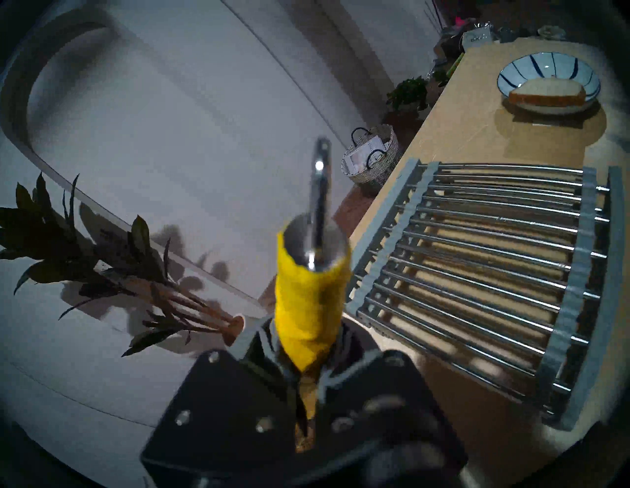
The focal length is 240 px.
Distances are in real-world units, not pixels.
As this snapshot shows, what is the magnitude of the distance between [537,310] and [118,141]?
1686mm

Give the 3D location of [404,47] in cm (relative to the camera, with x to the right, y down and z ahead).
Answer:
(84.1, -172.4, 184.5)

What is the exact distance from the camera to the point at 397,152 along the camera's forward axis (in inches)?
52.18

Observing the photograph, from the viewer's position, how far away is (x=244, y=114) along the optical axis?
4.297 feet

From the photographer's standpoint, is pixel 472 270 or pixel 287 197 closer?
pixel 472 270

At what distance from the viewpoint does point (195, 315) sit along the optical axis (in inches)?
52.54

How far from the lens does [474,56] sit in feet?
1.589

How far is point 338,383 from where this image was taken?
68 millimetres

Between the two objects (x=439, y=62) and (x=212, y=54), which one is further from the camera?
(x=439, y=62)

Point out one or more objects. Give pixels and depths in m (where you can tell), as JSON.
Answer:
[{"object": "white blue-striped plate", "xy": [545, 68]}, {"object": "knife", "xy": [311, 300], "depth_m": 0.060}]

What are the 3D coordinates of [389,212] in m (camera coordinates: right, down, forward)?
(0.094, -0.036, 0.279)

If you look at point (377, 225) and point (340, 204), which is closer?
point (377, 225)

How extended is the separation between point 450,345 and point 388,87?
2.269 metres

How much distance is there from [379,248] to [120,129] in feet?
5.012

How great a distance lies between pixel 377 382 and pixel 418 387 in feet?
0.040

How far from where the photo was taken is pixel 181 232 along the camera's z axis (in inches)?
56.46

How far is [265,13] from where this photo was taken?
1.371 meters

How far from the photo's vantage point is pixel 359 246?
0.914 ft
